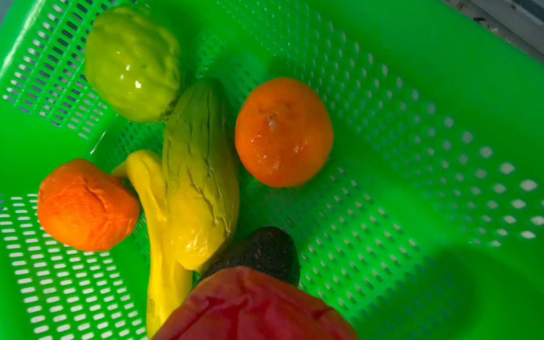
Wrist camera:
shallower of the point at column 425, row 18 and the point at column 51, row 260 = The point at column 425, row 18.
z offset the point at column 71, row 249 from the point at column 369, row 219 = 3.8 cm.
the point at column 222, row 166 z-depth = 18.9 cm.
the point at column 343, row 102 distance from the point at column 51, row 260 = 23.4 cm.
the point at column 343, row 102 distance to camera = 17.1 cm.
